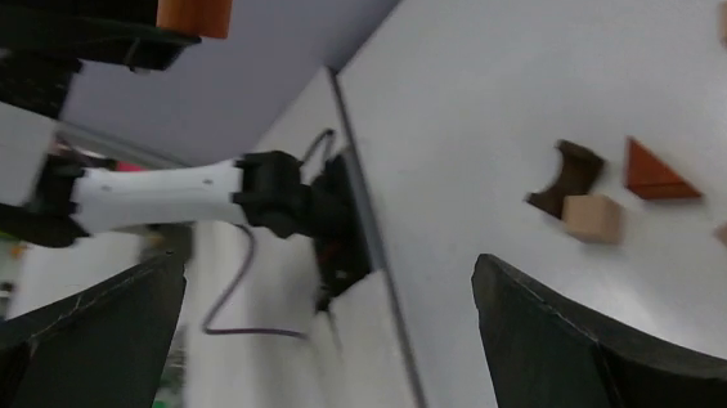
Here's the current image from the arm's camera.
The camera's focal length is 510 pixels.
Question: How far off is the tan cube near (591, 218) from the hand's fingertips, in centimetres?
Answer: 29.3 centimetres

